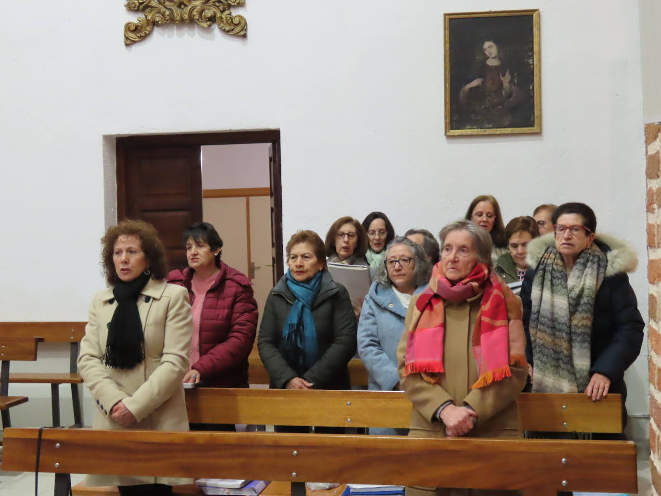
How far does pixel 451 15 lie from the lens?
17.7 feet

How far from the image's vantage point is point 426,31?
5.45m

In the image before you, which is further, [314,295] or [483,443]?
[314,295]

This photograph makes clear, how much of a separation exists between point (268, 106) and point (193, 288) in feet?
7.16

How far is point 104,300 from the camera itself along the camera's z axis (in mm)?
3111

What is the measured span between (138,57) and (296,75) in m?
1.29

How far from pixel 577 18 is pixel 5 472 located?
200 inches

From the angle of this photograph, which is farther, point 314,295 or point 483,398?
point 314,295

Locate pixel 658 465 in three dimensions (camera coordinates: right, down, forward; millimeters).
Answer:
(943, 626, 2078)

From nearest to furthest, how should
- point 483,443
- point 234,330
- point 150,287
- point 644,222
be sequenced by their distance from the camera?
point 483,443 < point 150,287 < point 234,330 < point 644,222

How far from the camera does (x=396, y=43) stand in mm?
5488

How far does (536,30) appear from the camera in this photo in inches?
208

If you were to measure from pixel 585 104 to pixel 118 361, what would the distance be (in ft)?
12.7

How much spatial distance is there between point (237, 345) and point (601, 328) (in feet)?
5.86

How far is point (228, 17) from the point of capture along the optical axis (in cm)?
563

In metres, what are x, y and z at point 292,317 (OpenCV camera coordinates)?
(-0.19, 0.35, 3.63)

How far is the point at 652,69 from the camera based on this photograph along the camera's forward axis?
1.90 metres

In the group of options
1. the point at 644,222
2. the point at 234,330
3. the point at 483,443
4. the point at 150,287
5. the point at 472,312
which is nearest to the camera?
the point at 483,443

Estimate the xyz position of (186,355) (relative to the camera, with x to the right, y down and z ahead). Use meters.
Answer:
(-0.61, 0.46, 3.07)

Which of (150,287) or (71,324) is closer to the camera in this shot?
(150,287)

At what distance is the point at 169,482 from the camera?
109 inches

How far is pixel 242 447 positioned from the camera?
2.25m

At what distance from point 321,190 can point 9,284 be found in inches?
107
